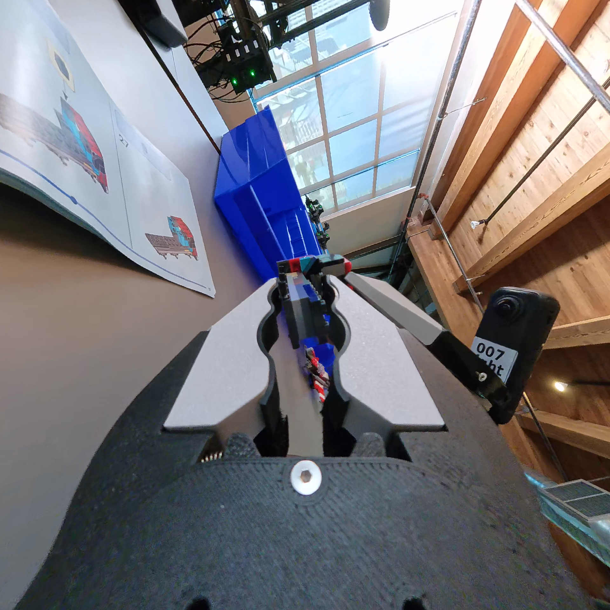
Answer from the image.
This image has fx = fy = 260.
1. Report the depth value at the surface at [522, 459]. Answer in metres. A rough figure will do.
4.12
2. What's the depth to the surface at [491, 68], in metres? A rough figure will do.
2.64
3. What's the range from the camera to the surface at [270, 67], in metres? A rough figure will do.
1.10
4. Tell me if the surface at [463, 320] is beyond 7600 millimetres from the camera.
No
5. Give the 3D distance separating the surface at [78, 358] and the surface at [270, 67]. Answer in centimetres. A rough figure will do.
144
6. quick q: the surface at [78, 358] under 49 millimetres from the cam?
No
